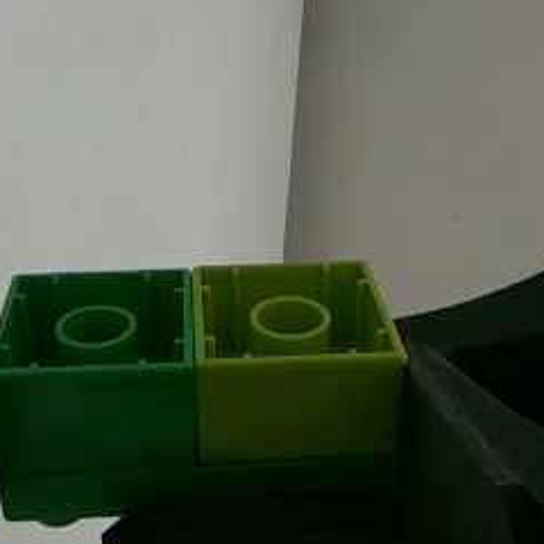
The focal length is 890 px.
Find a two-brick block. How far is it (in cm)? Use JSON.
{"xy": [141, 386], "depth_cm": 13.0}
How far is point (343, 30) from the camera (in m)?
0.90
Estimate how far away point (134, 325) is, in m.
0.14
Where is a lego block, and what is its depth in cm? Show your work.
Location: (302, 357)
Edge pixels: (198, 365), (404, 358)
Apparent size = √((404 - 198)² + (365 - 358)²) = 206 px
True size ≈ 3.1 cm
Distance from the camera = focal length × true size / apparent size = 890 × 3.1 / 206 = 13.4 cm
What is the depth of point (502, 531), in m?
0.09
